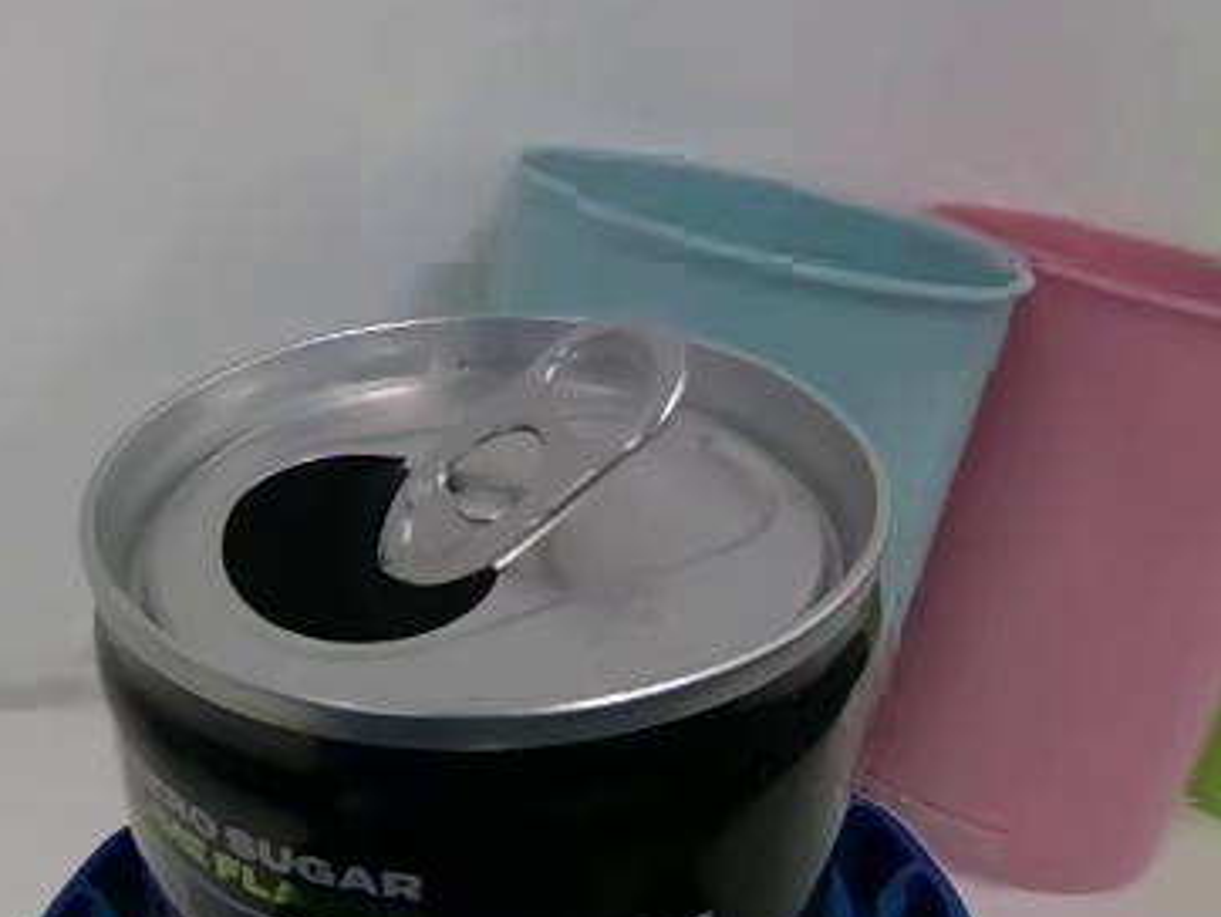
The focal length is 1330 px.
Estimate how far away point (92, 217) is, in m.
0.427
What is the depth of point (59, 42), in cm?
40.6
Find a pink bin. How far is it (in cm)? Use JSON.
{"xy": [1131, 480], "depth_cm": 43.3}
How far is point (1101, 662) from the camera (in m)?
0.455
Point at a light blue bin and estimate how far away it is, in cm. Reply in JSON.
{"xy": [909, 328], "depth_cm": 35.3}
